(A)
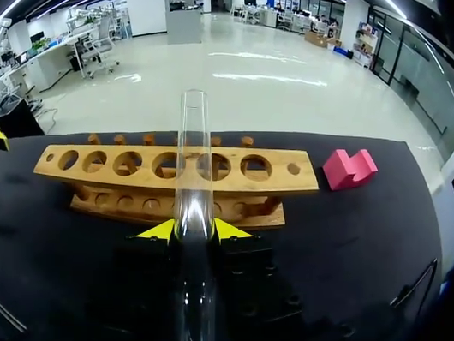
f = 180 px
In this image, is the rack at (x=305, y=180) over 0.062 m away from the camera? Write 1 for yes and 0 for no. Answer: 1
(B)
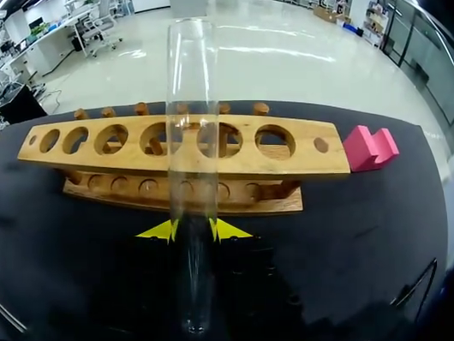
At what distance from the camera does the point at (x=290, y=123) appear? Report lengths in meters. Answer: 0.09 m
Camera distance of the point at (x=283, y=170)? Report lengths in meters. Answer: 0.08 m
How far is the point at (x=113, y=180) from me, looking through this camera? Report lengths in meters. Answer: 0.14 m
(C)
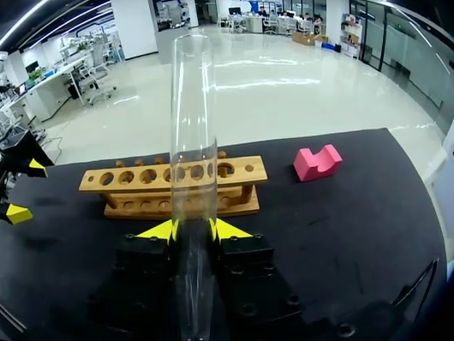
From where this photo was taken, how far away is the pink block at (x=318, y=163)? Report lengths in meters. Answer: 0.27 m
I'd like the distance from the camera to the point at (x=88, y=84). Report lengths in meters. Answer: 1.94 m
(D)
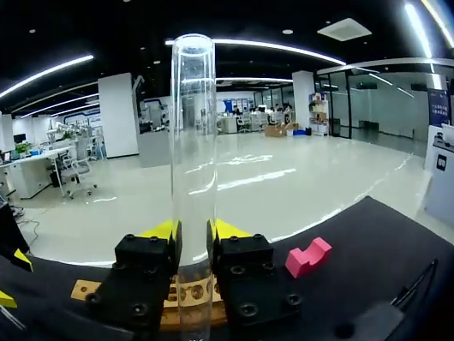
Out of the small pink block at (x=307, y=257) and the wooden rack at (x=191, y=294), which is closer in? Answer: the wooden rack
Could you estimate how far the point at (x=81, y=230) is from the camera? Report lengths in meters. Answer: 1.40 m
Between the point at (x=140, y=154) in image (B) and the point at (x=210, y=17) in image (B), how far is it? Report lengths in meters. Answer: 3.61 m
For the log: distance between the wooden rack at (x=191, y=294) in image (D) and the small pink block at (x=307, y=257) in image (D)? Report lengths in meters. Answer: 0.26 m
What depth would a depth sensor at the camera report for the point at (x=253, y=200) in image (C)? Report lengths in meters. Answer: 0.26 m
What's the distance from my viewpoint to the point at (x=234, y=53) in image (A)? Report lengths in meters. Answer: 2.62 m
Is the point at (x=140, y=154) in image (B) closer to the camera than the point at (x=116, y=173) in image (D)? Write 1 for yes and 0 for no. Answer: 1
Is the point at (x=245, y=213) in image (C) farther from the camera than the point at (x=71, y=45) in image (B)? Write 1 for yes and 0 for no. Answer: 0
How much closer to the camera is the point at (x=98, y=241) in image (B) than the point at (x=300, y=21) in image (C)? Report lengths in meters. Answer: 4.09 m
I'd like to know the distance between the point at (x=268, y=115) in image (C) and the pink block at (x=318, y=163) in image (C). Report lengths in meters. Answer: 1.68 m
